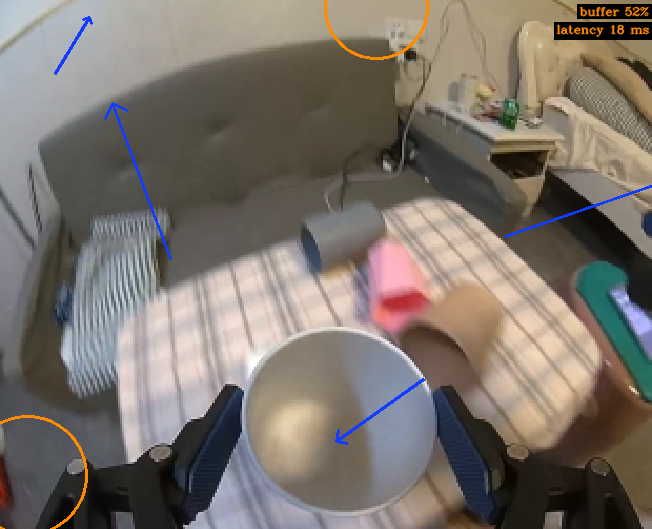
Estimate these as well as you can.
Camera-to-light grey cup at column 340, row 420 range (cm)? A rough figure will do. 12 cm
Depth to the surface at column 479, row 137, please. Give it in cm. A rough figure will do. 94 cm
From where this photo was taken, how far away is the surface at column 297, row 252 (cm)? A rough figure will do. 45 cm
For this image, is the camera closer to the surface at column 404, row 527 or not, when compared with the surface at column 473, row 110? Yes
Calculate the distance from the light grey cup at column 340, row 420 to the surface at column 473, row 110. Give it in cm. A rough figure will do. 124 cm
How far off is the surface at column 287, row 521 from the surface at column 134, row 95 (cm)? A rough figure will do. 98 cm
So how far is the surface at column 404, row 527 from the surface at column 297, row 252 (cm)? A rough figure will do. 36 cm
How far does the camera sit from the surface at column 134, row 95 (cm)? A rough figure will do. 66 cm
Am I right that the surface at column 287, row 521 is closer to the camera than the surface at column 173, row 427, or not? Yes
